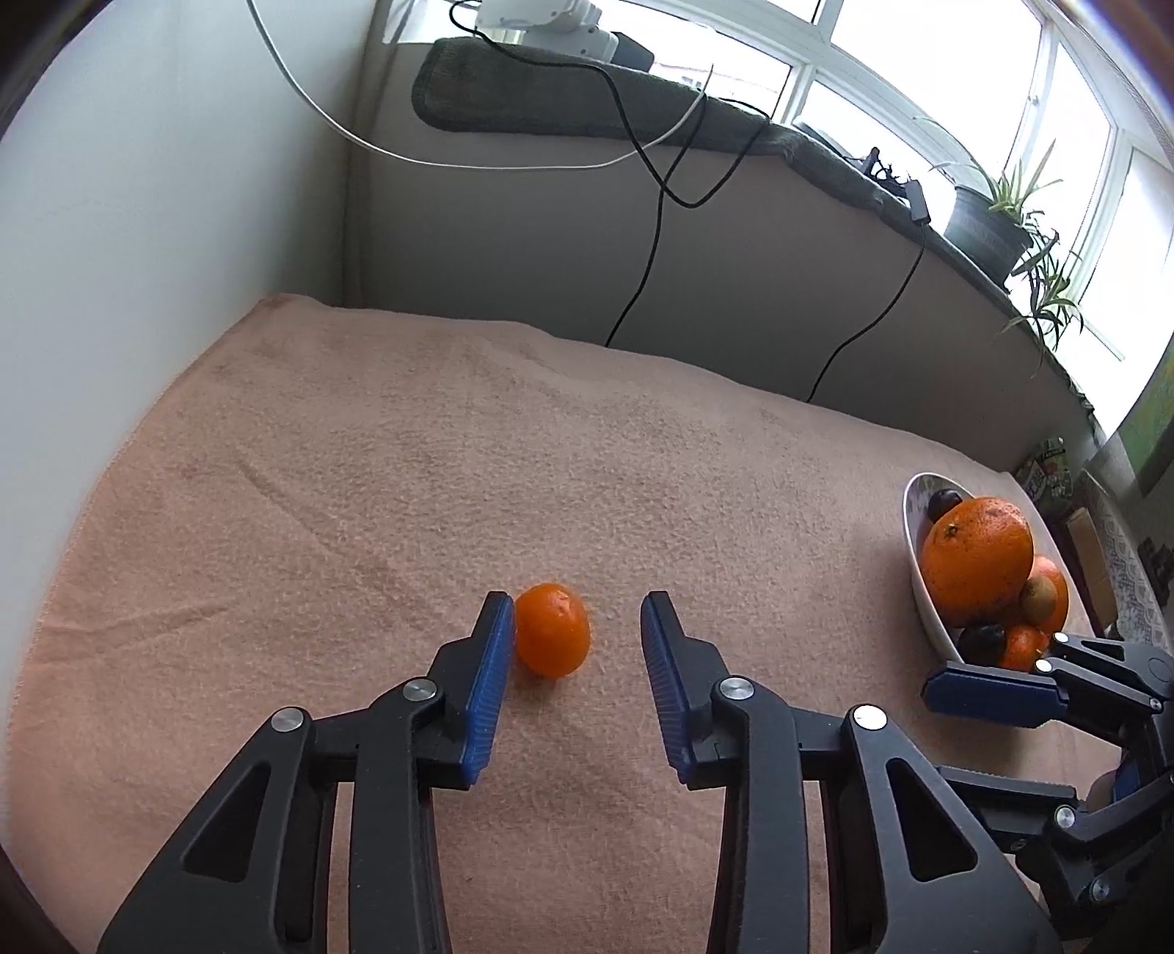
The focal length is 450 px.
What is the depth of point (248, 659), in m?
0.104
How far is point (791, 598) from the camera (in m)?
0.177
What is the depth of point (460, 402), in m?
0.206
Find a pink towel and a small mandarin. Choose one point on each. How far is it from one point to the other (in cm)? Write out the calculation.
Pink towel: at (441, 456), depth ≈ 18.0 cm
Small mandarin: at (552, 630), depth ≈ 12.5 cm
Gap in the image plane ≈ 7.3 cm
Depth gap = 18.0 - 12.5 = 5.5 cm
Straight-line distance = √(gap in the image plane² + depth gap²) = √(7.3² + 5.5²) = 9.1 cm
